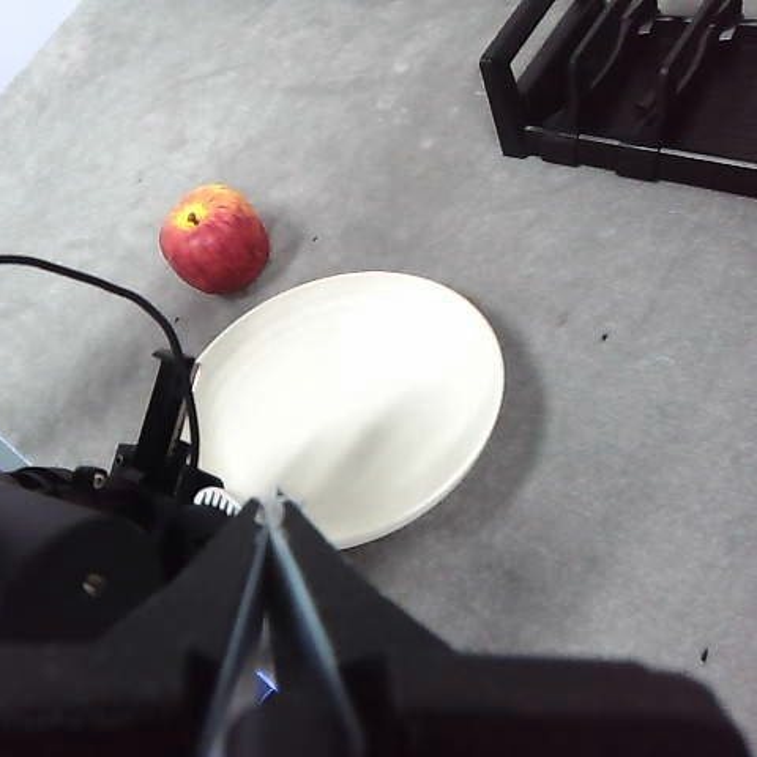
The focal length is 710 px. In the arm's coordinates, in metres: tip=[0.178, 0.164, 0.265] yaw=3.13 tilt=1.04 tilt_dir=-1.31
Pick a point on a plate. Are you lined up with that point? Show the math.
Plate: pixel (368, 395)
Where the gripper would land if lowered vertically: (500, 726)
Error right in the picture: about -0.047 m
Error up in the picture: about 0.186 m
Picture right, in the arm's axes = (cos(yaw), sin(yaw)) = (cos(3.13), sin(3.13)) = (-1.000, 0.012)
Picture up, in the arm's axes = (-sin(yaw), cos(yaw)) = (-0.012, -1.000)
Move = error right * picture right + error up * picture up = -0.047 * (-1.000, 0.012) + 0.186 * (-0.012, -1.000) = (0.045, -0.187) m
New position = tip + move = (0.178, 0.164) + (0.045, -0.187) = (0.223, -0.023) m
Length of the move = sqrt(0.045^2 + (-0.187)^2) = 0.192 m
Lined up (within 0.02 m)? 0.192 >= 0.02, so no
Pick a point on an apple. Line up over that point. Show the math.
Apple: pixel (215, 240)
Where the gripper would land if lowered vertically: (500, 726)
Error right in the picture: about -0.129 m
Error up in the picture: about 0.297 m
Picture right, in the arm's axes = (cos(yaw), sin(yaw)) = (cos(3.13), sin(3.13)) = (-1.000, 0.012)
Picture up, in the arm's axes = (-sin(yaw), cos(yaw)) = (-0.012, -1.000)
Move = error right * picture right + error up * picture up = -0.129 * (-1.000, 0.012) + 0.297 * (-0.012, -1.000) = (0.125, -0.299) m
New position = tip + move = (0.178, 0.164) + (0.125, -0.299) = (0.303, -0.135) m
Length of the move = sqrt(0.125^2 + (-0.299)^2) = 0.324 m
Lined up before the move (within 0.02 m)? 0.324 >= 0.02, so no
